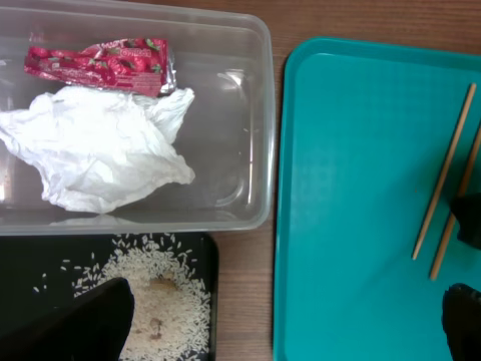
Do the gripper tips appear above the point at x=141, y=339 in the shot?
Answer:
yes
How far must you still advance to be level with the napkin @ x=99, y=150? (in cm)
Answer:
23.4
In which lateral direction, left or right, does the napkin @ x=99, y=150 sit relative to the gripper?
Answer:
left
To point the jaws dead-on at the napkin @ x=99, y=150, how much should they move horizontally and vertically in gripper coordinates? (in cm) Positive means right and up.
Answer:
[-19.0, -4.3]
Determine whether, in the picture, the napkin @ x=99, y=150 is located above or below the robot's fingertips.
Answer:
above
